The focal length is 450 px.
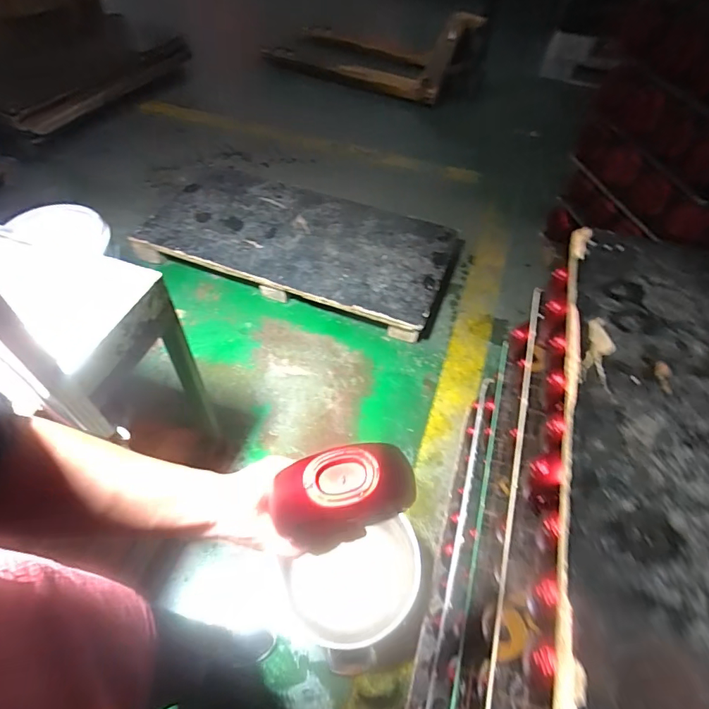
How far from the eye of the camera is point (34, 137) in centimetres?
227.6

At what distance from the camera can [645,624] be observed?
442mm

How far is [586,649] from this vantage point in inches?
16.77

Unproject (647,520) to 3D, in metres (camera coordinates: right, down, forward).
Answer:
(0.323, 0.183, 0.501)

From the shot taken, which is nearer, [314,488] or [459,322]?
[314,488]

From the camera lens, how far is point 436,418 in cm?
148.3

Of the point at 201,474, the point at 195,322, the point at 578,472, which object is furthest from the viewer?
the point at 195,322

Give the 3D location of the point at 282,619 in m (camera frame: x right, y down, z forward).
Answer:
(-0.178, 0.653, 1.120)

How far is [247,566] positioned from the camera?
121.2 centimetres

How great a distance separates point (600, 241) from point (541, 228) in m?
1.222

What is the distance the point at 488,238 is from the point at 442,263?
1.280 feet

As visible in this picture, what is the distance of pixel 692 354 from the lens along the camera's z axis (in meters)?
0.640

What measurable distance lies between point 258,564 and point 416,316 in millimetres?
933

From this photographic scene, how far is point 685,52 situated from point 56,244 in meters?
1.960

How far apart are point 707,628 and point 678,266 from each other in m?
0.559

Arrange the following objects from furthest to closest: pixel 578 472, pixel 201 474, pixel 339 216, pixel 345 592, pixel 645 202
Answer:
1. pixel 339 216
2. pixel 645 202
3. pixel 345 592
4. pixel 578 472
5. pixel 201 474

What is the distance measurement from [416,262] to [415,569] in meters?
1.125

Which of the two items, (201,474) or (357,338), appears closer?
(201,474)

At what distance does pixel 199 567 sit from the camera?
3.921ft

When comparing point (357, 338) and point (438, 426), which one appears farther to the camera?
point (357, 338)

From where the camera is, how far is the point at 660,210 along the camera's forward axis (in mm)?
1370

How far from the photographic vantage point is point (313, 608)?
112.4 cm

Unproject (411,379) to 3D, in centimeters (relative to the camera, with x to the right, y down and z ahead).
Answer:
(19.9, 8.7, 157.0)
